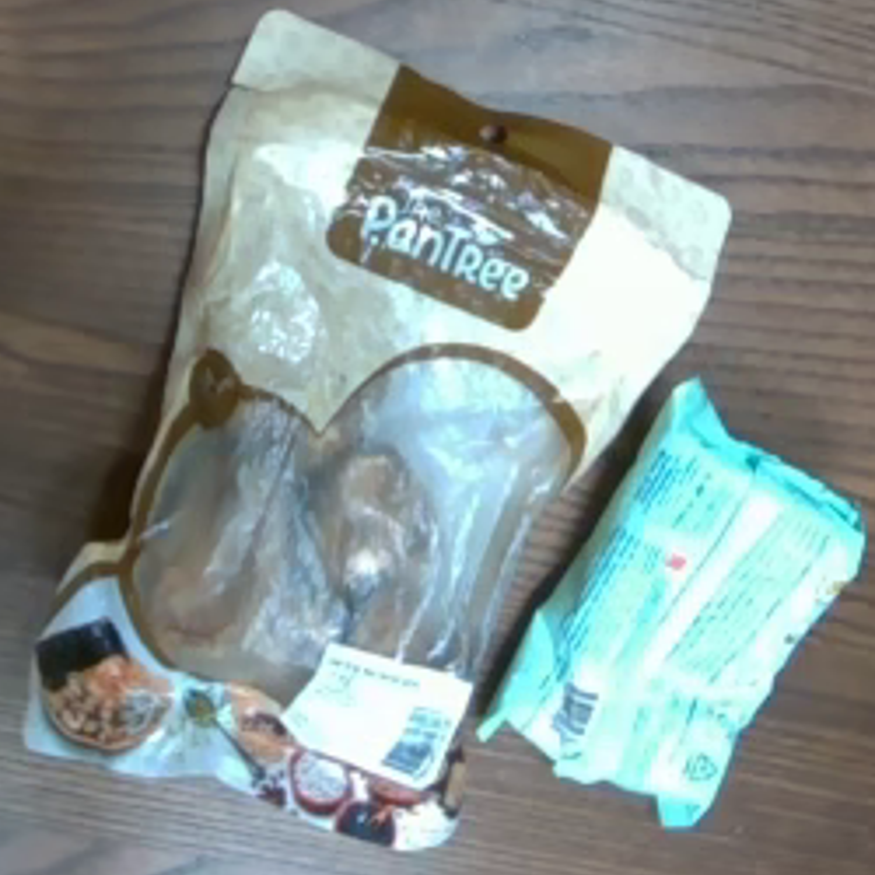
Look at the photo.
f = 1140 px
### Should a centred tool travel towards or away from the left side of the frame to grab the teal packet at [715, 565]?
away from

### A vertical line starts at the photo's centre and slides sideways. To cross the teal packet at [715, 565] before reaching a side edge, which way should it slide, left or right?
right

